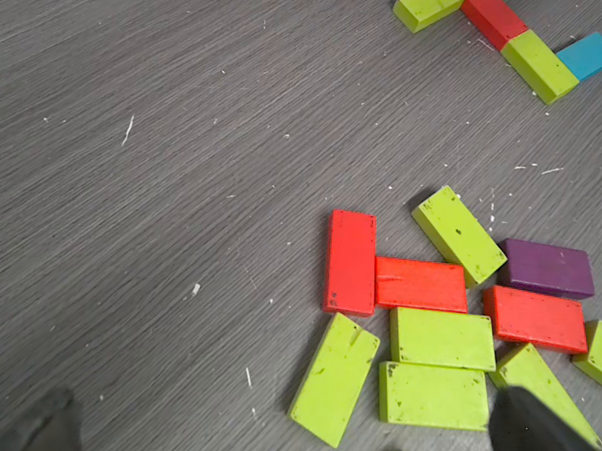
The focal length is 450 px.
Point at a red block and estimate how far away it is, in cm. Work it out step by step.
Position in the image: (349, 277)
Endpoints: (347, 313), (357, 213)
Size in pixels = √((357 - 347)² + (313 - 213)²) = 100 px
True size ≈ 5.9 cm
Depth = focal length · true size / size in pixels = 450 · 5.9 / 100 = 26.6 cm
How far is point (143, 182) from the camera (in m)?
0.300
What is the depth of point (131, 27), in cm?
35.7
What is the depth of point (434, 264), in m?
0.285
